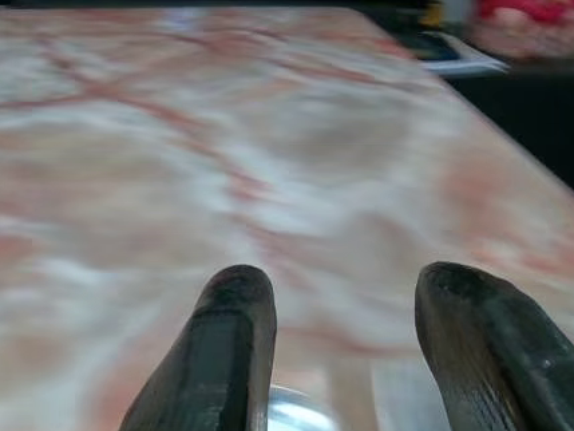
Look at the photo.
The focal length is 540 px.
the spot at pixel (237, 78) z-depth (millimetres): 486
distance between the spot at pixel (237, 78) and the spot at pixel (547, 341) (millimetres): 448
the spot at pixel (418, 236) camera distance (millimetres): 276
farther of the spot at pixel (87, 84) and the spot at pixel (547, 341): spot at pixel (87, 84)
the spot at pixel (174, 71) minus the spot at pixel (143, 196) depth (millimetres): 192
